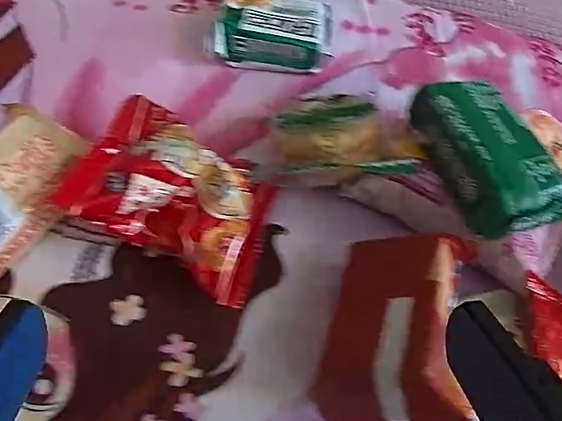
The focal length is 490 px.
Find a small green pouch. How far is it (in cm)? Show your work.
Position in the image: (274, 34)
Endpoints: (215, 23), (329, 39)
Apparent size = sqrt((329 - 215)^2 + (39 - 23)^2) = 115 px
Real size ≈ 6.4 cm
Depth = focal length * real size / apparent size = 490 * 6.4 / 115 = 27.3 cm
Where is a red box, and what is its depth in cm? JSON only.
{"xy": [393, 337], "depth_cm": 14.8}
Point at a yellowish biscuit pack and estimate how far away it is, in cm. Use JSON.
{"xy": [334, 130], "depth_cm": 20.5}
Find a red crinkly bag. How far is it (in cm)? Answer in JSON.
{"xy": [182, 202], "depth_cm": 18.5}
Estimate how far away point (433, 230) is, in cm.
19.8
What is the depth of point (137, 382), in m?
0.17
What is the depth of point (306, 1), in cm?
27.9
